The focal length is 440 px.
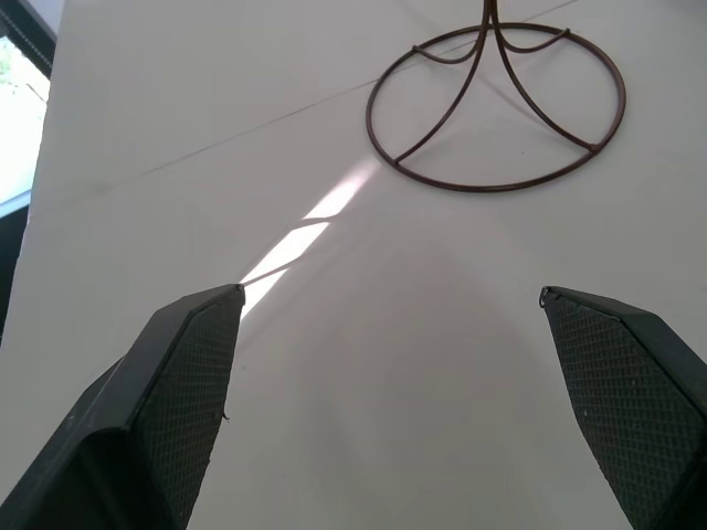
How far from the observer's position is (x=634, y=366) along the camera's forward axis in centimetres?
7.1

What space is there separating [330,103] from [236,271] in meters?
0.142

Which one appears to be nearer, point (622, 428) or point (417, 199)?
point (622, 428)

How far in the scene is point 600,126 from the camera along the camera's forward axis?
237 mm

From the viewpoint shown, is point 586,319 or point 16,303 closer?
point 586,319

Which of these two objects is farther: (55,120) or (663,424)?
(55,120)

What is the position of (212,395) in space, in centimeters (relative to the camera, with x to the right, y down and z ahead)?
(-2.6, 2.4, 8.0)

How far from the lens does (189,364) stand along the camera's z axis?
7.1 centimetres

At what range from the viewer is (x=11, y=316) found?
0.274 meters

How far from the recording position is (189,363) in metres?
0.071

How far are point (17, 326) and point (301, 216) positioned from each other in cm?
19.1

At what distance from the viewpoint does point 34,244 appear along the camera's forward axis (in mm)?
305

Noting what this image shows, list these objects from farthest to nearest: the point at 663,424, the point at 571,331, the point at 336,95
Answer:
the point at 336,95 > the point at 571,331 > the point at 663,424

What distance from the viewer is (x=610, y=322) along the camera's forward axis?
0.257ft

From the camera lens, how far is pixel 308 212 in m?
0.259

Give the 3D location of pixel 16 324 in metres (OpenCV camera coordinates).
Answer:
(-0.212, 0.036, 0.270)

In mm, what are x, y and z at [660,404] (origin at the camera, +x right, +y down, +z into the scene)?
(46, 21, 65)

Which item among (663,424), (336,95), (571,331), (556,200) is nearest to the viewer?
(663,424)

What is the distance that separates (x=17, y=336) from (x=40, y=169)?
0.157 m

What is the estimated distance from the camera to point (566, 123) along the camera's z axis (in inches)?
9.59

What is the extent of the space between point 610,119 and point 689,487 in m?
0.230

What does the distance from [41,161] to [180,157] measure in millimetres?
139
